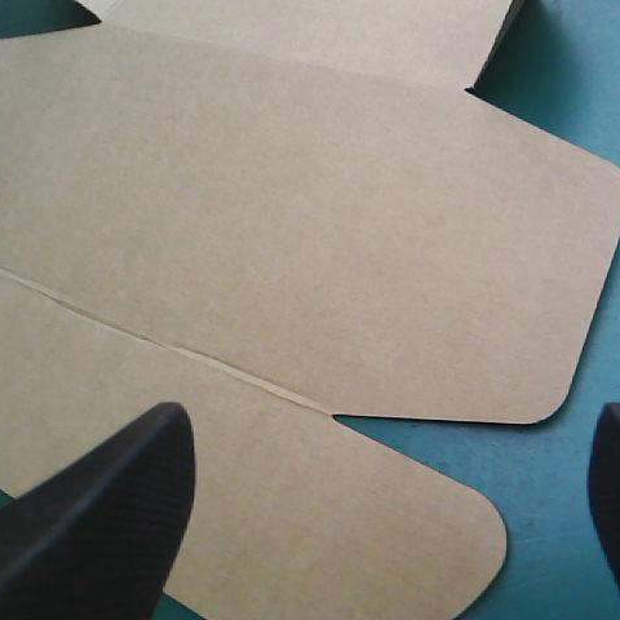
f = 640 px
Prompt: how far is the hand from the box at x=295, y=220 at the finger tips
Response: 234 millimeters

